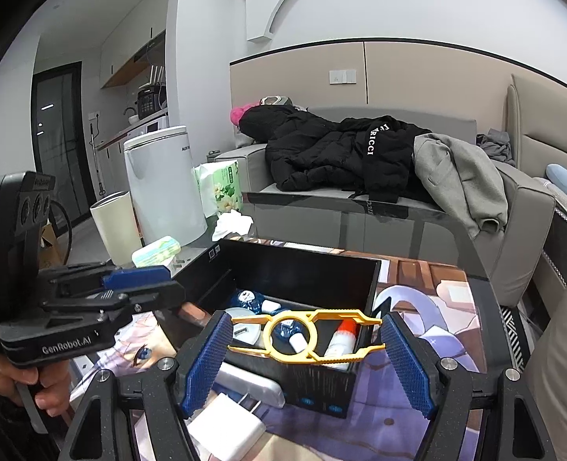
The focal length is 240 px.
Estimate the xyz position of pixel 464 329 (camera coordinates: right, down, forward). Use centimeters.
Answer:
(19.2, 10.3, 18.8)

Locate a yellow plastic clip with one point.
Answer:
(308,337)

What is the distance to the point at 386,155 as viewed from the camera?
72.7 cm

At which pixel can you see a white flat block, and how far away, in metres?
(249, 383), 0.146 metres

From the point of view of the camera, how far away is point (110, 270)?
0.540 ft

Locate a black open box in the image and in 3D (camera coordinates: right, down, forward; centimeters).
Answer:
(296, 264), at (1.3, 3.4, 23.9)

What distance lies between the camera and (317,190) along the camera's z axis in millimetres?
907

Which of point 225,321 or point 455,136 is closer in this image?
point 225,321

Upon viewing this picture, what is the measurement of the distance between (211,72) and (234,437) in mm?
1911

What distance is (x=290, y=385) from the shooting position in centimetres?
13.7

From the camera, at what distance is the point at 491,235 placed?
22.78 inches

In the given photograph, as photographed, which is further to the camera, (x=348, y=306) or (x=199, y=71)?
(x=199, y=71)

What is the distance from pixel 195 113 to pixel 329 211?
1368 mm

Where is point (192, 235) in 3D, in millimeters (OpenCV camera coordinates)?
(-181, 8, 456)

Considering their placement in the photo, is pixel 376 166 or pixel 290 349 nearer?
pixel 290 349

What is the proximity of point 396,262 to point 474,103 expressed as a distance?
1.339 metres

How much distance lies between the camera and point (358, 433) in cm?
12.3

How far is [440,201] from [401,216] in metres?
0.338

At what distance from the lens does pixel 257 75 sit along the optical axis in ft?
4.956

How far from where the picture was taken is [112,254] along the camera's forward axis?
0.371 meters

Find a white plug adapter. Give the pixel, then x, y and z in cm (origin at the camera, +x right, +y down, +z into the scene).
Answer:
[233,434], at (-3.8, 13.2, 11.5)
